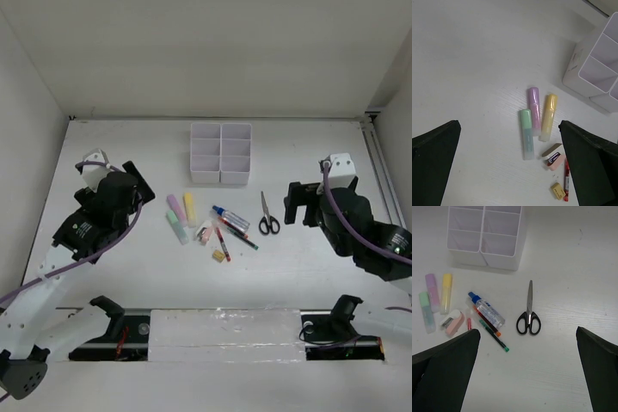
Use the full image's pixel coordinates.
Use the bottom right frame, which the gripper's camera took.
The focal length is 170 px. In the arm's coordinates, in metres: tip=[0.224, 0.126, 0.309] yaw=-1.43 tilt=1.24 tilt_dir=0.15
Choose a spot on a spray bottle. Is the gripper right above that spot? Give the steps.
Spray bottle: at (486, 309)
Where the gripper would land: (537, 360)
Gap right in the picture: about -0.128 m
Gap up in the picture: about 0.127 m
Picture right, in the arm's axes = (cos(yaw), sin(yaw)) = (cos(-1.43), sin(-1.43)) = (0.140, -0.990)
Picture up, in the arm's axes = (-sin(yaw), cos(yaw)) = (0.990, 0.140)
Move = gap right * picture right + gap up * picture up = -0.128 * (0.140, -0.990) + 0.127 * (0.990, 0.140) = (0.108, 0.144) m
Target = tip + move = (0.224, 0.126) + (0.108, 0.144) = (0.332, 0.270) m
Length of the move = sqrt(0.108^2 + 0.144^2) = 0.180 m
Lined up (within 0.02 m)? 0.180 >= 0.02, so no
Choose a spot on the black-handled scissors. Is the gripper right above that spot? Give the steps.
Black-handled scissors: at (529, 318)
Where the gripper would land: (537, 360)
Gap right in the picture: about -0.020 m
Gap up in the picture: about 0.107 m
Picture right, in the arm's axes = (cos(yaw), sin(yaw)) = (cos(-1.43), sin(-1.43)) = (0.140, -0.990)
Picture up, in the arm's axes = (-sin(yaw), cos(yaw)) = (0.990, 0.140)
Move = gap right * picture right + gap up * picture up = -0.020 * (0.140, -0.990) + 0.107 * (0.990, 0.140) = (0.103, 0.035) m
Target = tip + move = (0.224, 0.126) + (0.103, 0.035) = (0.327, 0.161) m
Length of the move = sqrt(0.103^2 + 0.035^2) = 0.109 m
Lined up (within 0.02 m)? 0.109 >= 0.02, so no
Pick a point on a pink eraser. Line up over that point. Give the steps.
Pink eraser: at (453, 323)
Where the gripper would land: (537, 360)
Gap right in the picture: about -0.213 m
Gap up in the picture: about 0.093 m
Picture right, in the arm's axes = (cos(yaw), sin(yaw)) = (cos(-1.43), sin(-1.43)) = (0.140, -0.990)
Picture up, in the arm's axes = (-sin(yaw), cos(yaw)) = (0.990, 0.140)
Move = gap right * picture right + gap up * picture up = -0.213 * (0.140, -0.990) + 0.093 * (0.990, 0.140) = (0.062, 0.224) m
Target = tip + move = (0.224, 0.126) + (0.062, 0.224) = (0.286, 0.350) m
Length of the move = sqrt(0.062^2 + 0.224^2) = 0.232 m
Lined up before the move (within 0.02 m)? 0.232 >= 0.02, so no
